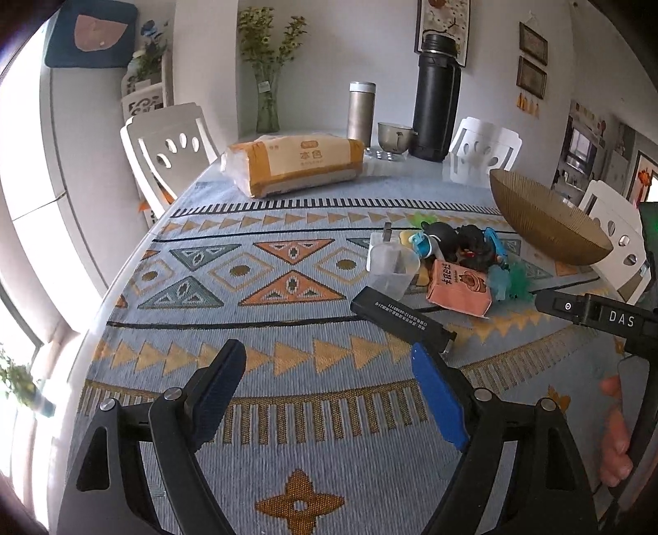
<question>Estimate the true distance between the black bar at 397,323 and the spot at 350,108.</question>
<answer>0.610m</answer>
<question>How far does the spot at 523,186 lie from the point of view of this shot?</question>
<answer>0.373m</answer>
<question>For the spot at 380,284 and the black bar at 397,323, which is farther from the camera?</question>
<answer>the spot at 380,284</answer>
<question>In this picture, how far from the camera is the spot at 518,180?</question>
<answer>0.372m</answer>
